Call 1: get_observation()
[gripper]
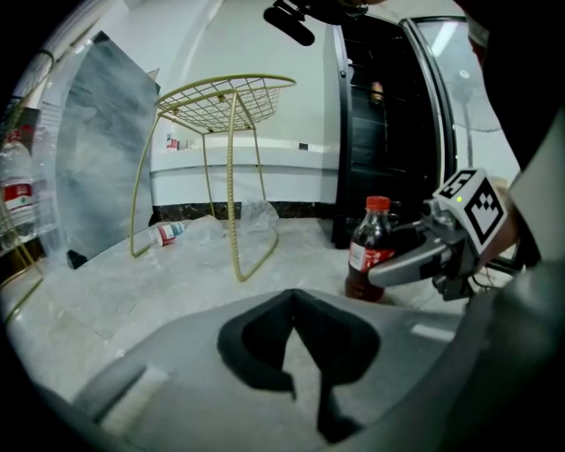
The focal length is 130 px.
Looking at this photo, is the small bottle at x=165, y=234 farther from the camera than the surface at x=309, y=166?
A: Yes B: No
B
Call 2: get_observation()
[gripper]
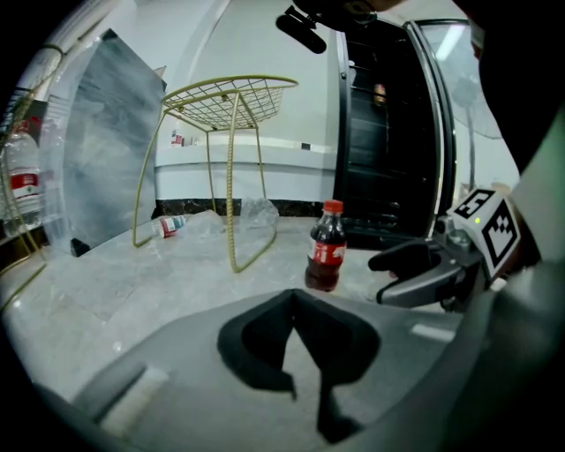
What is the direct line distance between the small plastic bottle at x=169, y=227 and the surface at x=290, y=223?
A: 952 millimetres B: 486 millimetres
B
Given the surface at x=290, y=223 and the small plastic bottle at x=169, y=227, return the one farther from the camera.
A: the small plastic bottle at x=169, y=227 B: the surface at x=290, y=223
B
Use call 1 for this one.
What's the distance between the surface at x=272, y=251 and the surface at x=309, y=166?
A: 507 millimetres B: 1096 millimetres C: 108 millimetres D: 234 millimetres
A
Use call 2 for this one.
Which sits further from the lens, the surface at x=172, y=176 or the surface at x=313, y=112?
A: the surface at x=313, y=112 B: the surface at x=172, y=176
A
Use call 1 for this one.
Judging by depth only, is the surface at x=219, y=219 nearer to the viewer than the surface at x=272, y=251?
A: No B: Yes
A
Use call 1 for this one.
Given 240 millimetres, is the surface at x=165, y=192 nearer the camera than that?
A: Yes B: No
B
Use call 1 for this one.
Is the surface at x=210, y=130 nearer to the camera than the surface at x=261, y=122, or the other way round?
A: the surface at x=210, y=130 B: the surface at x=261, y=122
A
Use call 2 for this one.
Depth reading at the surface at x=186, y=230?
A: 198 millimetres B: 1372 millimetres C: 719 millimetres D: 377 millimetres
D
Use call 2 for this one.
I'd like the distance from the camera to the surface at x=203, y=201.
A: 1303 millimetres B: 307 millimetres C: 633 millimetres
C
